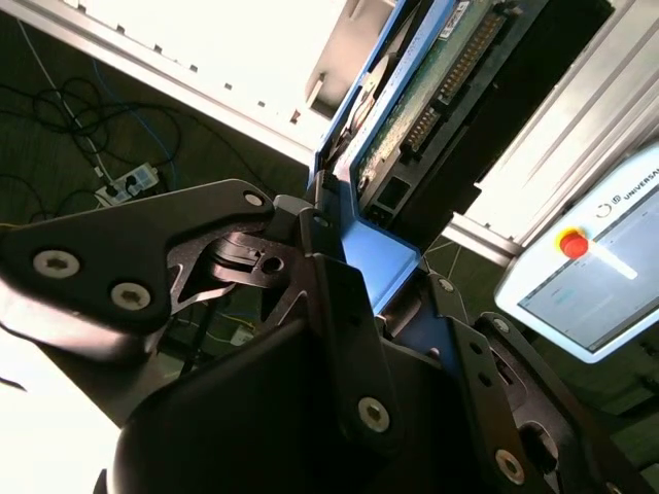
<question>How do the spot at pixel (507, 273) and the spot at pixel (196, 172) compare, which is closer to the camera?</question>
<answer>the spot at pixel (507, 273)</answer>
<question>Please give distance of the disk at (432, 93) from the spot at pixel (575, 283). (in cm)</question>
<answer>around 50.8 cm</answer>
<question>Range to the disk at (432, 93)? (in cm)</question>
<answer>around 12.0 cm</answer>
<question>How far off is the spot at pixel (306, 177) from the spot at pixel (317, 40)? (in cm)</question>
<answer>around 97.2 cm</answer>
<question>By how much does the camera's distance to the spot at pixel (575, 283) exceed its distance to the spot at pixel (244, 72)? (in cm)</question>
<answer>around 8.9 cm</answer>
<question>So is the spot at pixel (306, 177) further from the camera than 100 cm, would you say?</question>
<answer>yes</answer>
